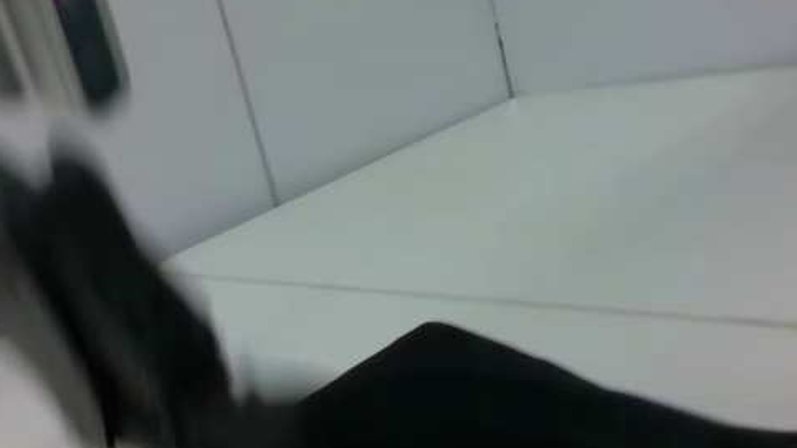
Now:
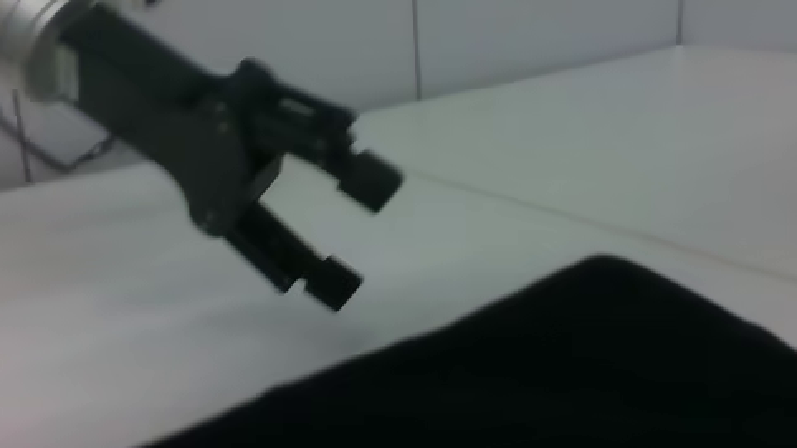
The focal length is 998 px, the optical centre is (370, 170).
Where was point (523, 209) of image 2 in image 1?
[382, 297]
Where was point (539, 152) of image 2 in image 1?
[393, 235]
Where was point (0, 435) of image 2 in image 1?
out of view
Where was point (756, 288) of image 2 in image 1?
[600, 330]
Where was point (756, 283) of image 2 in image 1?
[600, 324]
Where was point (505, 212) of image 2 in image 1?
[365, 305]
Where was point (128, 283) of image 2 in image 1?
out of view
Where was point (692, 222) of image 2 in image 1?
[538, 275]
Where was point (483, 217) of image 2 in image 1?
[345, 315]
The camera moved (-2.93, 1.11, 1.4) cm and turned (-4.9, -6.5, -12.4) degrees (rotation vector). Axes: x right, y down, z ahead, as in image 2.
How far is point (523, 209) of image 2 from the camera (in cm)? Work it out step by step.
In image 1: (382, 297)
Lens distortion: small
With the camera's turn undone = (382, 297) rotated by (4.9, 6.5, 12.4) degrees = (476, 224)
Parallax in x = 476 - 523 = -47 px
Pixels from centre = 476 - 370 = 106 px
Depth = (focal length · move right - pixels from centre · move ahead) / parallax = (998 · (-2.93) - 106 · 1.4) / (-47) = (-2924.14 - 148.4) / (-47) = -3072.54 / (-47) = 65.4 cm
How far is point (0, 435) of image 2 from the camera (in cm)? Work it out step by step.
In image 1: out of view, so can't triangulate
Depth ≈ 39.7 cm
